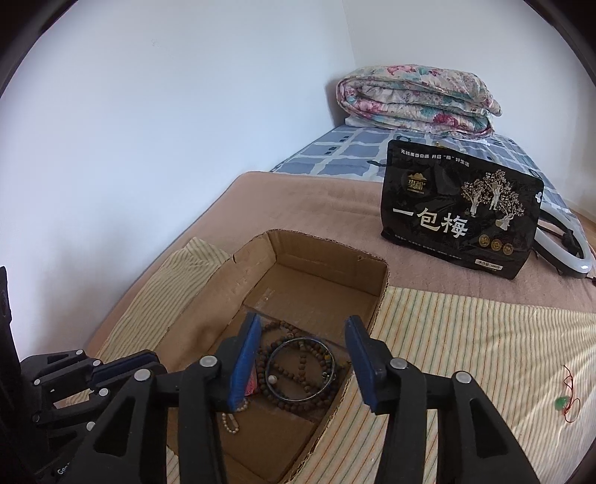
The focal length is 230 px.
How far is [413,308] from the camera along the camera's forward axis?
0.24 m

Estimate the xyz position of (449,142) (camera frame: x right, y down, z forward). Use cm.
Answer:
(59.3, -46.0, 67.6)

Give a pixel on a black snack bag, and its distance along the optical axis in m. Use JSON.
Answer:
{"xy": [458, 208], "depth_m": 0.245}

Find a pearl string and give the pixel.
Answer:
(231,421)

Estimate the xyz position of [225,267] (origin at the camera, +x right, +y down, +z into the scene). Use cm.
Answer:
(-8.7, 1.0, 25.9)

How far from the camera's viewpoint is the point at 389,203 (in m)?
0.30

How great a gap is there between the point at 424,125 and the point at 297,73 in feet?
1.85

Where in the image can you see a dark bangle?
[298, 372]

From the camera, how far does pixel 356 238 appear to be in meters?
0.35

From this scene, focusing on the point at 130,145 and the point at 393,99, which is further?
the point at 393,99

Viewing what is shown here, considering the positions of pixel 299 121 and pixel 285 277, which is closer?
pixel 285 277

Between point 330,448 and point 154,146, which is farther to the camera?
point 154,146

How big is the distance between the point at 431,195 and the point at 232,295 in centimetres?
28.8

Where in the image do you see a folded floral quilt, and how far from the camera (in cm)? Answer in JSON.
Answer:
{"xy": [417, 96], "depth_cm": 68.1}

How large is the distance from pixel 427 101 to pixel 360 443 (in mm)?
1081

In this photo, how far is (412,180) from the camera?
268 millimetres

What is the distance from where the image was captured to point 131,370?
10.6cm

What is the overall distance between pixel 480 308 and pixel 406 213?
0.16 m

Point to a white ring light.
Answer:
(566,245)

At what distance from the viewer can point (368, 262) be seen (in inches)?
9.24

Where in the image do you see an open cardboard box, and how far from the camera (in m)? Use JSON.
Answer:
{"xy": [328, 257], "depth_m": 0.269}

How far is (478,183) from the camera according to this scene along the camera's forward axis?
0.21 meters

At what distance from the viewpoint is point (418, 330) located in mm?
222
